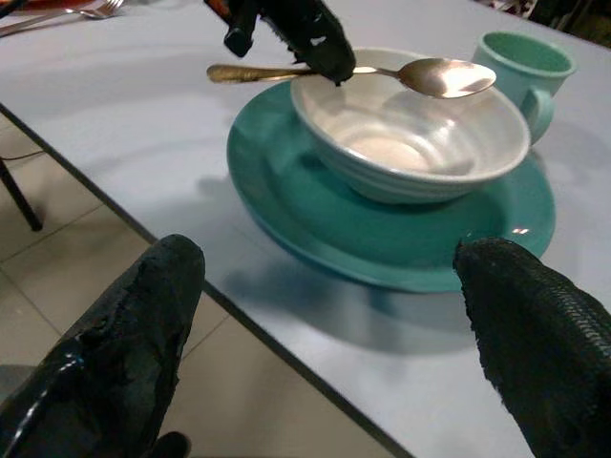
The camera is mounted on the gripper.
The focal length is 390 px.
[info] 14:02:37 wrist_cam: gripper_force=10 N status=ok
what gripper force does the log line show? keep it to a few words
10 N

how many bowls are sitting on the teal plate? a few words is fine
just one bowl

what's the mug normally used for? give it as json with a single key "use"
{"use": "drinking hot or cold drinks"}

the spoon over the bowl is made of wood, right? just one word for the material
metal

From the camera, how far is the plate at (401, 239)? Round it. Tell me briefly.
Maybe 0.25m.

